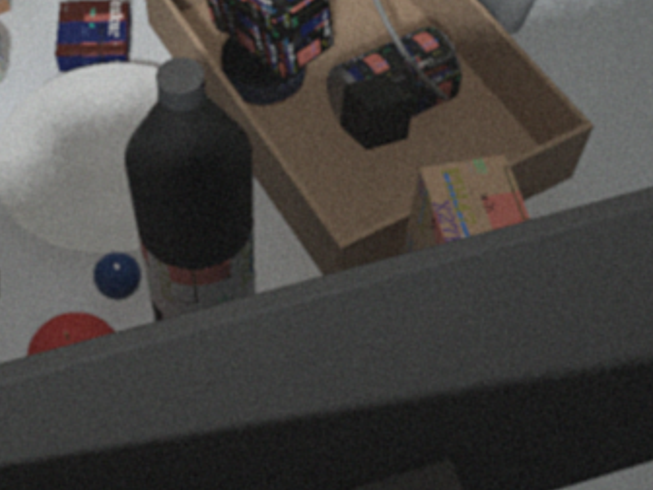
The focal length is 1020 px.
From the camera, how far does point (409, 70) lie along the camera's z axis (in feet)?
3.164

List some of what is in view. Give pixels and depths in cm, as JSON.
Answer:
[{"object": "box", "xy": [92, 34], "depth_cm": 103.6}, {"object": "bottle", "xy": [191, 195], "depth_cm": 67.0}]

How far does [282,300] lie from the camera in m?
0.345

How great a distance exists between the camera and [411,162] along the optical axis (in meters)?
0.995

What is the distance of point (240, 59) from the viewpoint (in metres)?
1.011

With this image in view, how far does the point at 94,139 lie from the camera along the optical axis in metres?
0.992

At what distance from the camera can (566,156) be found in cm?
95.3

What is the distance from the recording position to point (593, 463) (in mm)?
641
